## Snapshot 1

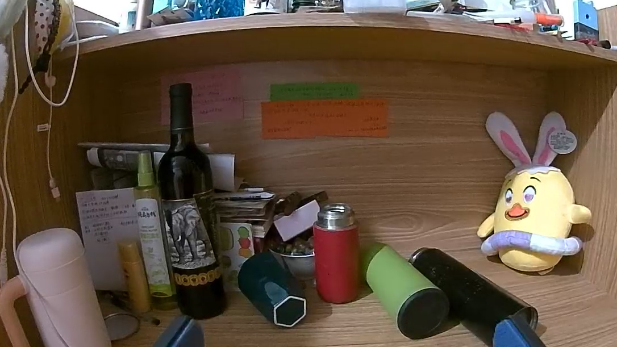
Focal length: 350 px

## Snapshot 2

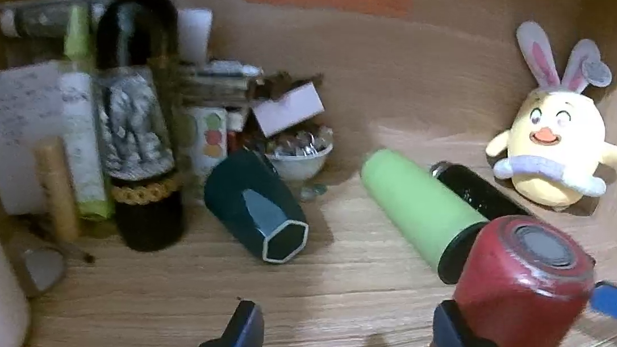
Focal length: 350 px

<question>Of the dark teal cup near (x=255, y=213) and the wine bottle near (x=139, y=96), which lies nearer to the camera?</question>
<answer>wine bottle</answer>
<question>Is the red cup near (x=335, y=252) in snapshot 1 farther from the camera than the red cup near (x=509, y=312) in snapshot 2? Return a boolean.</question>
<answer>True</answer>
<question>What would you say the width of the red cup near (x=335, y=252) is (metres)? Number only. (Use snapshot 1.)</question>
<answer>0.060</answer>
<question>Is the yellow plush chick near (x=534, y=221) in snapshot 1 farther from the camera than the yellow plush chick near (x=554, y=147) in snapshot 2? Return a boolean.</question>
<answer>True</answer>
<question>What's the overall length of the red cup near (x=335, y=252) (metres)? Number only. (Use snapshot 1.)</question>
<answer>0.136</answer>
